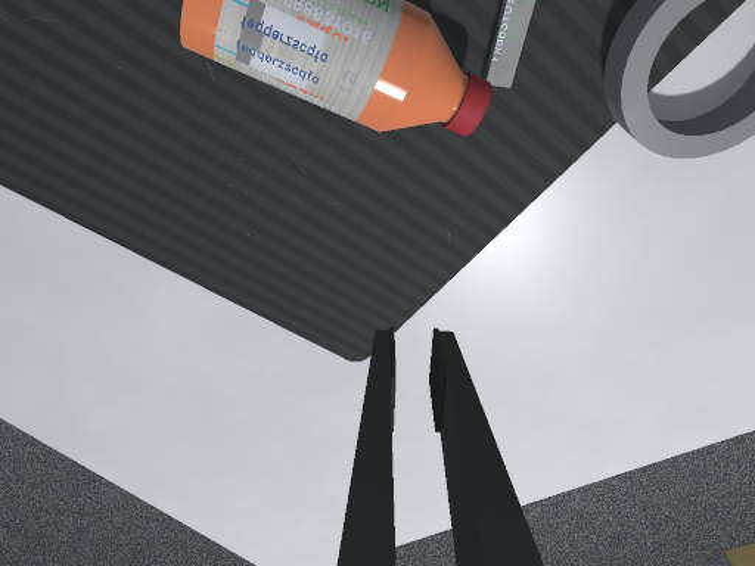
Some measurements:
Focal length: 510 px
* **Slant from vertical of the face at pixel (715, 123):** 1°
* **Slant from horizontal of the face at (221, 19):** 9°
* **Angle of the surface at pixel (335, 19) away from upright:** 62°
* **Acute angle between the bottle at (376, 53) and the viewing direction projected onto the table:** 63°
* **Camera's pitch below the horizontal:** 53°
